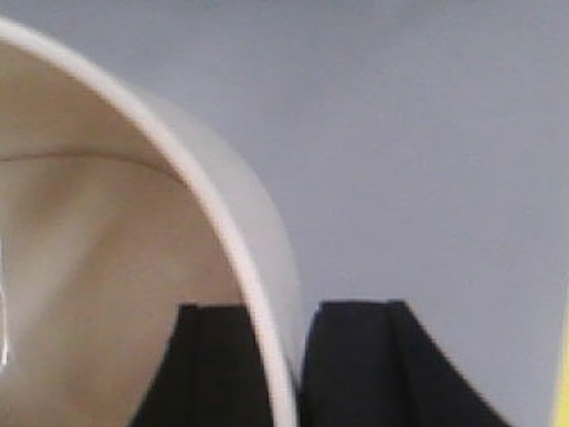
**Question:** How far from the camera would you say the spot at 281,15 is?
**Answer:** 1.56 meters.

**Question:** How far from the camera would you say the spot at 461,244 is?
**Answer:** 1.27 meters.

**Question:** How far from the camera would you say the spot at 67,244 is?
**Answer:** 0.20 meters.

**Question:** How far from the camera would you say the spot at 568,319 is?
**Answer:** 1.24 meters.

**Question:** How far from the camera would you say the spot at 55,422 is?
**Answer:** 0.20 meters.

**Question:** How far from the camera would you say the spot at 376,261 is?
**Answer:** 1.31 meters.

